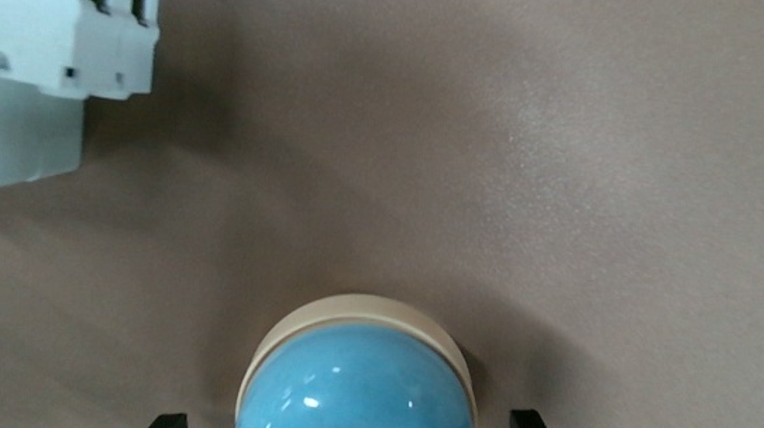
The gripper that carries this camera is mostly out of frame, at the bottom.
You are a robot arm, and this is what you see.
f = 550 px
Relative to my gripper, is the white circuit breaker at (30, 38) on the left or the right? Left.
